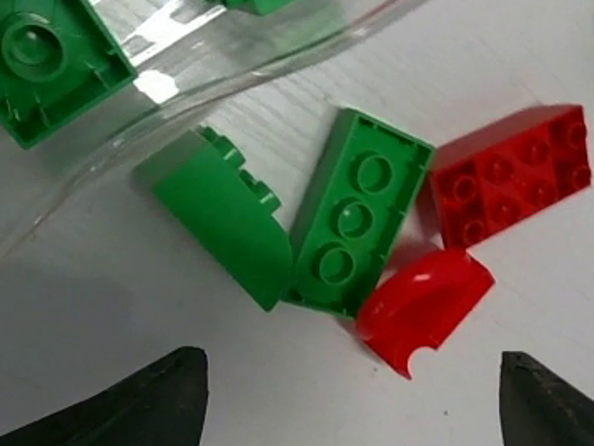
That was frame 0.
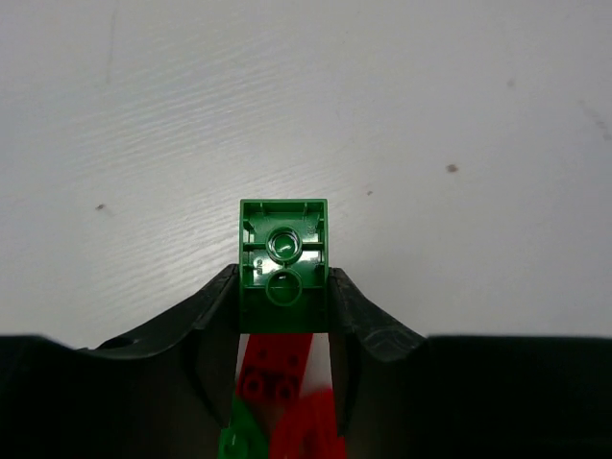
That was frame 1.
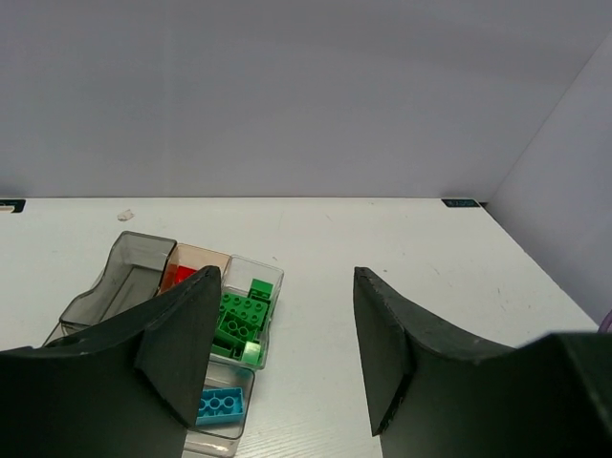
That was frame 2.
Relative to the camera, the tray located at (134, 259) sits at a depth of 22.2 inches.
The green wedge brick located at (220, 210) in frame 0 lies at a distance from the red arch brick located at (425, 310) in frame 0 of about 3.3 inches.
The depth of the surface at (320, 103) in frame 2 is 26.0 inches.
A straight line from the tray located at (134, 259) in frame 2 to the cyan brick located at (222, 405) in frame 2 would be 10.4 inches long.
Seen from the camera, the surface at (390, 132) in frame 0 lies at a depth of 8.1 inches.
